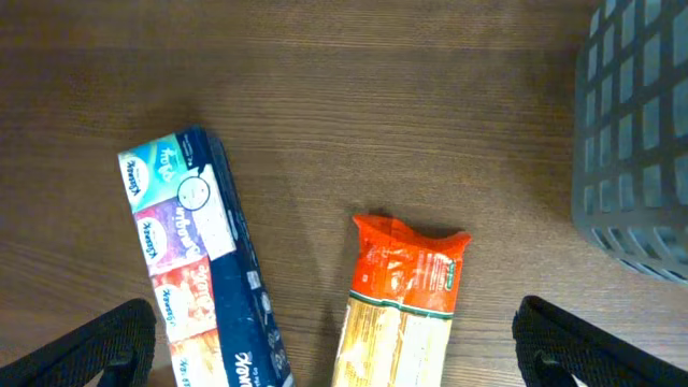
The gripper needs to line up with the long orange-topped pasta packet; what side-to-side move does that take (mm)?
Right by 48 mm.
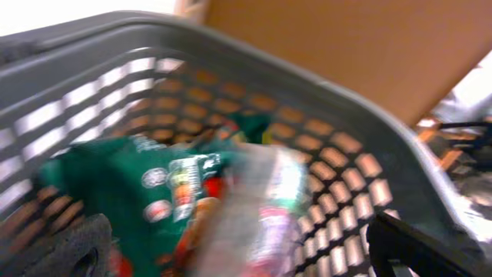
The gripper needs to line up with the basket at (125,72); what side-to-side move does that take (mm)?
Left by 115 mm.
